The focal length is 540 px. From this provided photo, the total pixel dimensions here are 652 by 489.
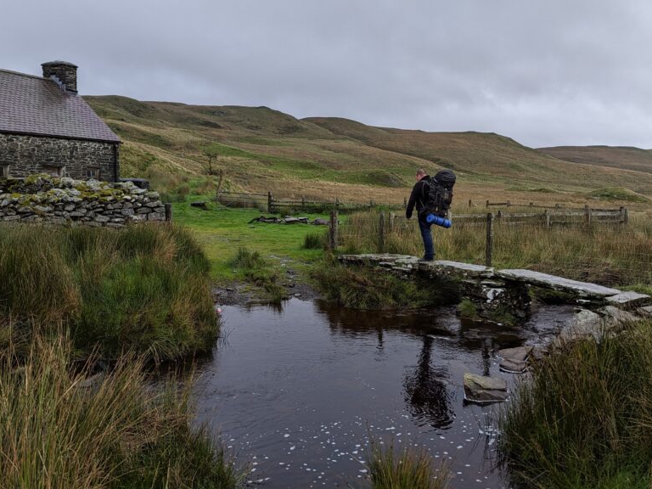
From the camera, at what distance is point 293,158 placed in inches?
3138

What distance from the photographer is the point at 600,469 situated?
3.38 metres

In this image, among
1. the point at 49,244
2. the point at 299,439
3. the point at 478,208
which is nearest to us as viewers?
the point at 299,439

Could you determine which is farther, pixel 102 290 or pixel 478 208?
pixel 478 208

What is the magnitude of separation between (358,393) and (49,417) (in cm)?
349

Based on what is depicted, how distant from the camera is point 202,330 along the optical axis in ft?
22.9

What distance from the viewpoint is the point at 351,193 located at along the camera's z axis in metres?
41.5

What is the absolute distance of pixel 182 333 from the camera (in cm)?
659

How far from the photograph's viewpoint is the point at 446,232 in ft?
40.9

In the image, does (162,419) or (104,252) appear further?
(104,252)

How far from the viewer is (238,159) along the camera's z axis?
66125 millimetres

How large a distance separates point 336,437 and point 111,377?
193cm

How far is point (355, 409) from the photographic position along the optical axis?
17.0ft

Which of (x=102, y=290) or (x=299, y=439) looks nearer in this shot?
(x=299, y=439)

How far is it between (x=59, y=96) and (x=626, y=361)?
26807 mm

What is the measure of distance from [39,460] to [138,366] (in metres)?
1.39

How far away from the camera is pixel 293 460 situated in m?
4.24

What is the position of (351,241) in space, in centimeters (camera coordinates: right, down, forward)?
(60, -7, 1260)

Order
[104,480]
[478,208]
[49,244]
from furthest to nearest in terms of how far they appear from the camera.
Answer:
[478,208], [49,244], [104,480]

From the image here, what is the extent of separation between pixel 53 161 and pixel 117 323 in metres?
19.5

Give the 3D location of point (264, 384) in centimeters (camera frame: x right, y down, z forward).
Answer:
(-66, 150, 580)

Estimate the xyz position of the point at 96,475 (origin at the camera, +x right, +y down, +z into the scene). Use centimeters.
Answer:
(-112, 113, 267)

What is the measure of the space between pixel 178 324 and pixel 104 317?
845 mm
